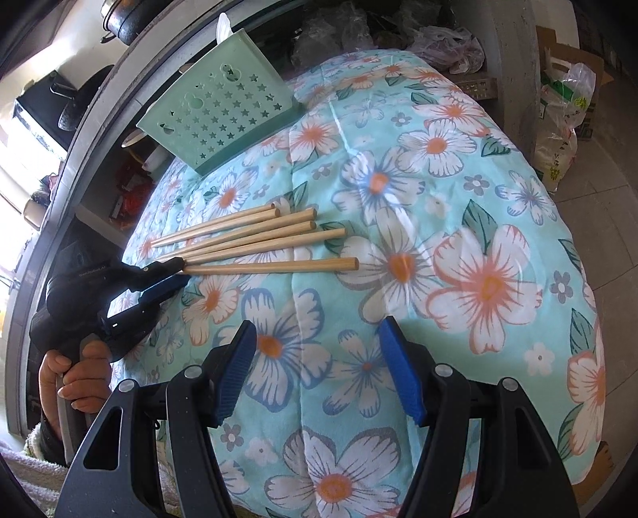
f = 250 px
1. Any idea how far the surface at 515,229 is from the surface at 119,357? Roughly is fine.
Around 36 centimeters.
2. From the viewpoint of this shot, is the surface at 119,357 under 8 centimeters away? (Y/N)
N
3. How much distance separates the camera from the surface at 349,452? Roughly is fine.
9 centimeters.
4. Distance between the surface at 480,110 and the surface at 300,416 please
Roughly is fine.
Roughly 27 centimeters in a straight line.
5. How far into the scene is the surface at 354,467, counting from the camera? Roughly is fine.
Roughly 8 centimeters.
